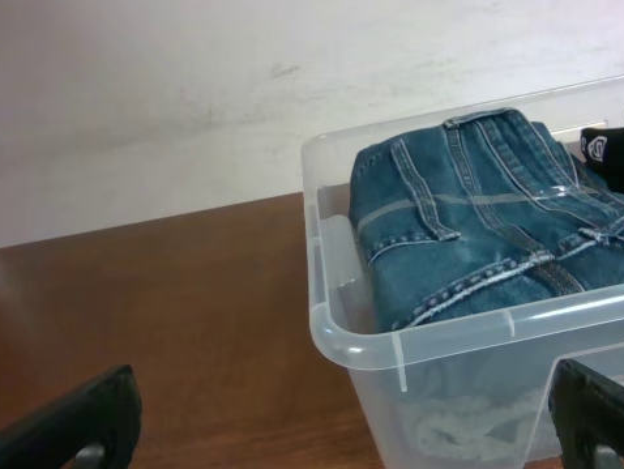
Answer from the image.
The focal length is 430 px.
1. Along the gripper's pointing direction, would the container at (347, 345) lie beyond a 4 inches advance? Return a boolean.
False
2. Find the distance between the jeans at (503, 247) and the camera. I need it in inches.
9.4
3. Measure the sideways offset of the jeans at (503, 247) from the jaws. I need it in inches.
right 3.4
4. For this frame, decide whether the end effector is aligned with the container at (347, 345) to within 1 inch. Return a boolean.
False
